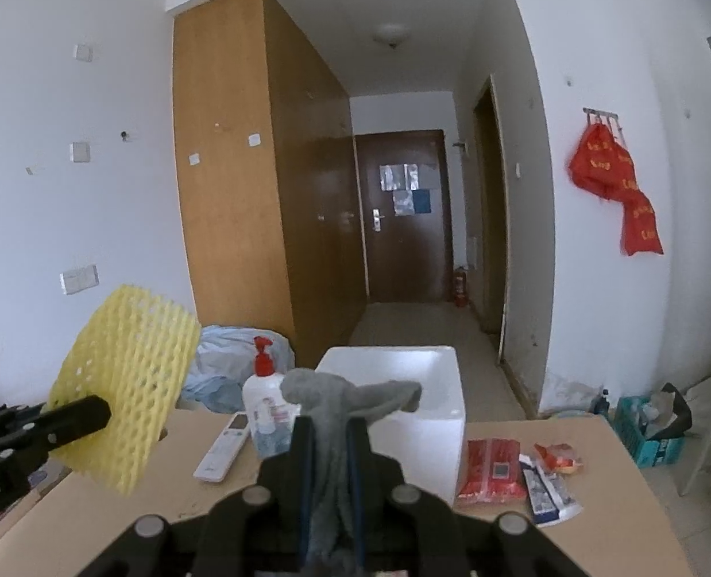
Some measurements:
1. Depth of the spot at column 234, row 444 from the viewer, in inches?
19.6
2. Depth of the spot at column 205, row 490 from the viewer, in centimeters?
41.1
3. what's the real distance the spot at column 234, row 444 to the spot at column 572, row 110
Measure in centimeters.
175.3
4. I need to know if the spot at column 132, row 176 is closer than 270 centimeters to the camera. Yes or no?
Yes
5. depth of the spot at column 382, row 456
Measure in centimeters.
9.4
